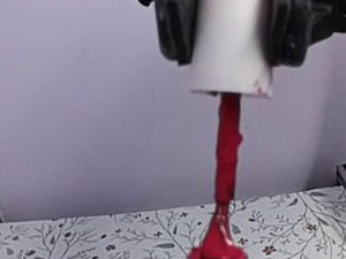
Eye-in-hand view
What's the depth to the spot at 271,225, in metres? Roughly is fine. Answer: Roughly 0.57 metres.
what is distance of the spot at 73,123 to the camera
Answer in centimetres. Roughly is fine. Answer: About 72 centimetres from the camera.
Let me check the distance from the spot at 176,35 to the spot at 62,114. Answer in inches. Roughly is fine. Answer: Straight line: 27 inches.
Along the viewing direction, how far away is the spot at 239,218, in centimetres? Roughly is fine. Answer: Looks like 61 centimetres.
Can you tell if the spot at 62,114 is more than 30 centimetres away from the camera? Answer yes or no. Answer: Yes
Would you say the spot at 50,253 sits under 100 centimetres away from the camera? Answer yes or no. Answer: Yes
